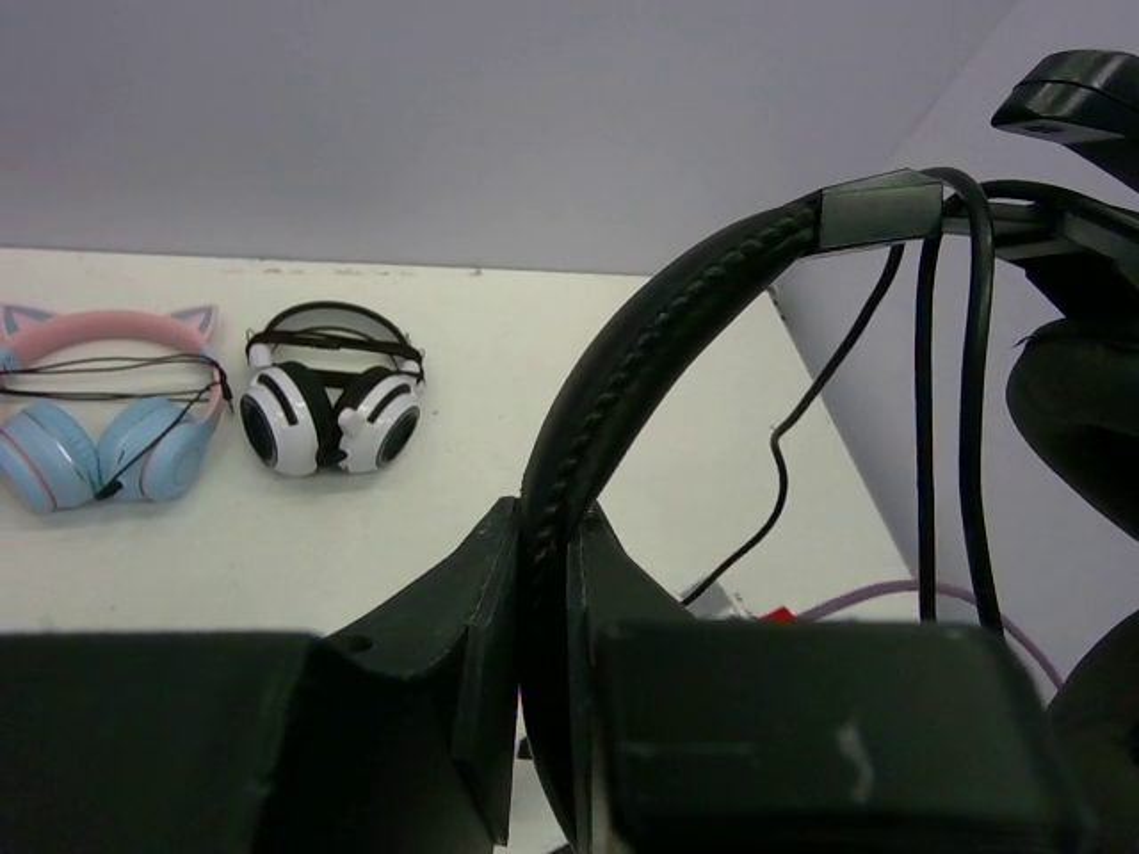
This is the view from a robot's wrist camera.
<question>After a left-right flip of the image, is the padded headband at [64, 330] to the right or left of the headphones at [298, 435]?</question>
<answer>Right.</answer>
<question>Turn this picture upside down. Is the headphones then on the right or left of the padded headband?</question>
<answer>Left.</answer>
